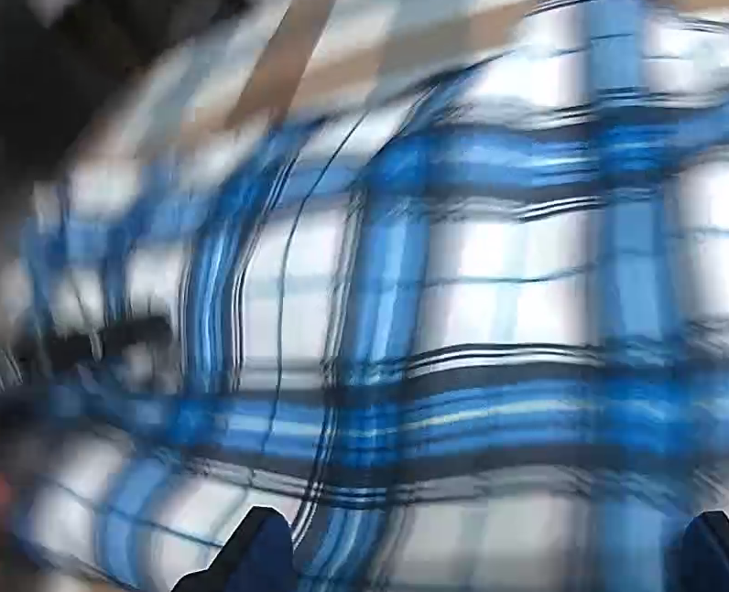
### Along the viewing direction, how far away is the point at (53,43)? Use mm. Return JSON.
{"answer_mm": 1440}

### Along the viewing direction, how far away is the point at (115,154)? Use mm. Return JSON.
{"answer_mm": 524}

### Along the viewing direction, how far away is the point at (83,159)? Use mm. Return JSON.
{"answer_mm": 570}

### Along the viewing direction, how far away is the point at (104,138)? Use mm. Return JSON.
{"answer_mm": 569}

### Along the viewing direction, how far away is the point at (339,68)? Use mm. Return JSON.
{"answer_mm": 393}

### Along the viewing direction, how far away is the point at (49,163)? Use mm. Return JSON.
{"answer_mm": 1820}

